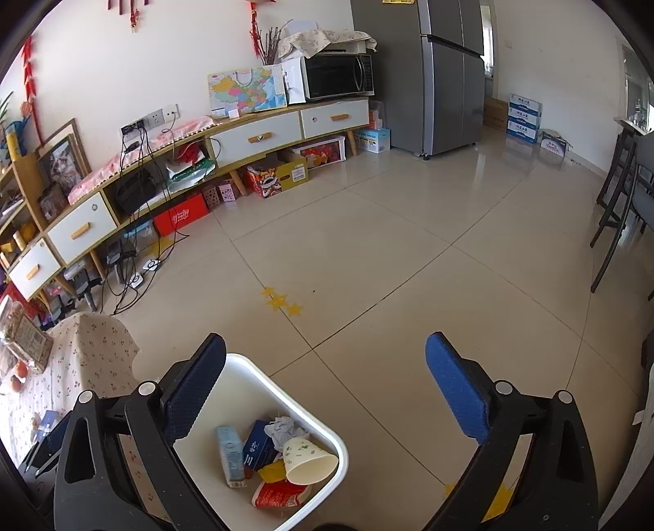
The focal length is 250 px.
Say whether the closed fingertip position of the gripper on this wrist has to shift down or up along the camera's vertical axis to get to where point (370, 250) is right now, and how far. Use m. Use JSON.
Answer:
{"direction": "up", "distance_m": 0.092}

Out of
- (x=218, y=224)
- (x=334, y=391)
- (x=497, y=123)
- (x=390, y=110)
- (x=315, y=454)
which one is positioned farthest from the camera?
(x=497, y=123)

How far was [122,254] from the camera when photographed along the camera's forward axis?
0.866 metres

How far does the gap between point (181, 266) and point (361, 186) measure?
0.886 m

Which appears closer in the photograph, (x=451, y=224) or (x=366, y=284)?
(x=366, y=284)

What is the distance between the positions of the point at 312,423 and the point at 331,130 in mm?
1396

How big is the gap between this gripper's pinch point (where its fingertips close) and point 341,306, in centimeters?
54.8

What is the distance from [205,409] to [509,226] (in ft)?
3.820

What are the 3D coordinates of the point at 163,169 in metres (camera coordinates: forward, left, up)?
(0.955, 0.784, 0.466)

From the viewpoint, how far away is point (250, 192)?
1247 mm

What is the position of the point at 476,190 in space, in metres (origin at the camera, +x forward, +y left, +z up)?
(1.079, -0.759, 0.389)

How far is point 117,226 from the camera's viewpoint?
2.734 ft

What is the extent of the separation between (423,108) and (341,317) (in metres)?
1.283

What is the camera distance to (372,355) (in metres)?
0.559

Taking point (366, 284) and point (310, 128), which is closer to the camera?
point (366, 284)

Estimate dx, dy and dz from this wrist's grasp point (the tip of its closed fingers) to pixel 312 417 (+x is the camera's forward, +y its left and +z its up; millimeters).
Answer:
(107, 17, -125)

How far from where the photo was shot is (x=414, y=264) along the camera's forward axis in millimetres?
757

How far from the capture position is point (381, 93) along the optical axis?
130.9 cm

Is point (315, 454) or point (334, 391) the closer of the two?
point (315, 454)

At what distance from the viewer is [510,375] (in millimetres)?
449

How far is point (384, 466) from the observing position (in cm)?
36.8

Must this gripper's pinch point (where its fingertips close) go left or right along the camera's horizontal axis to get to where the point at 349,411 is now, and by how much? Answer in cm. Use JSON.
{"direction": "right", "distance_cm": 4.5}

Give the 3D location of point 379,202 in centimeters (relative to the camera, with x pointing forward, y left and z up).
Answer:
(104.8, -22.3, 27.7)

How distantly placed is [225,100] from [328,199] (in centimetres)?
79.4

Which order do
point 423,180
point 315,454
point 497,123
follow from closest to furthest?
1. point 315,454
2. point 423,180
3. point 497,123

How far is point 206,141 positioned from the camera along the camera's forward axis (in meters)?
0.931

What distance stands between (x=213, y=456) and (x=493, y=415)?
0.479 m
